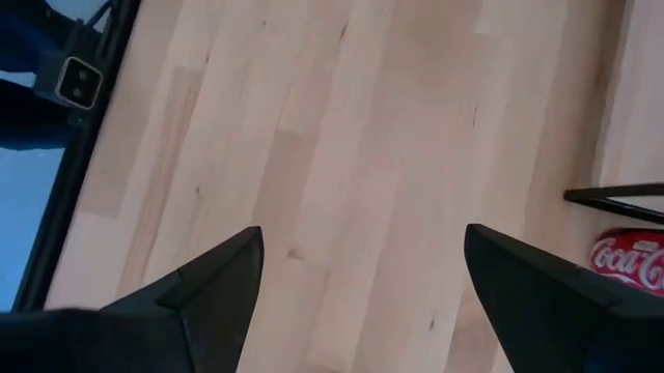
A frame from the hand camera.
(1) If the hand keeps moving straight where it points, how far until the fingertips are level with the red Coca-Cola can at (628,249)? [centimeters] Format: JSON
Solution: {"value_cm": 17}
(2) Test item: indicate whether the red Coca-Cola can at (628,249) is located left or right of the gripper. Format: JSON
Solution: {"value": "right"}
